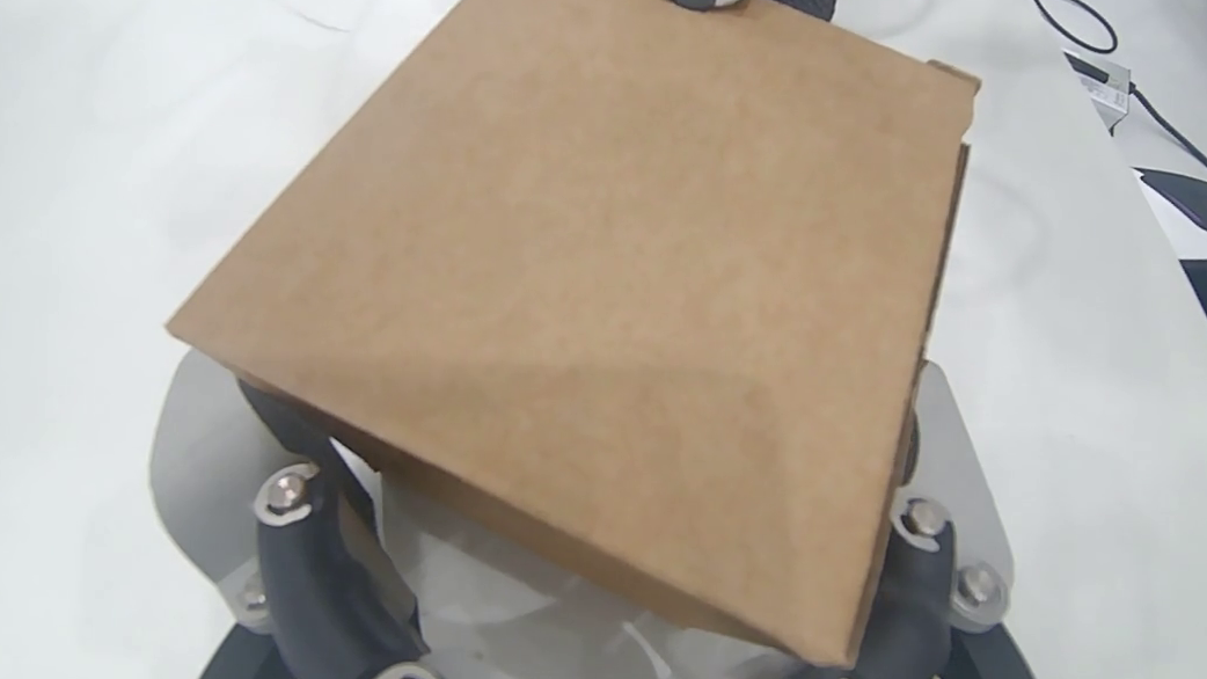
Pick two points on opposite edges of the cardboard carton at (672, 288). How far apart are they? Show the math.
Real span ≈ 9.9 cm
Edge pixels: (320, 152), (915, 382)
Apparent span = √((915 - 320)² + (382 - 152)²) = 638 px
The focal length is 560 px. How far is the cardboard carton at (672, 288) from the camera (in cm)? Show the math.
Distance = focal length × real span / apparent span = 560 × 9.9 / 638 = 8.7 cm
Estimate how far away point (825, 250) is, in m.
0.087
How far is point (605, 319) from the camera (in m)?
0.080
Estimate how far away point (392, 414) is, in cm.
7.3
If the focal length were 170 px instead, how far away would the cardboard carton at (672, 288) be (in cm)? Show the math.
Distance = focal length × real span / apparent span = 170 × 9.9 / 638 = 2.6 cm
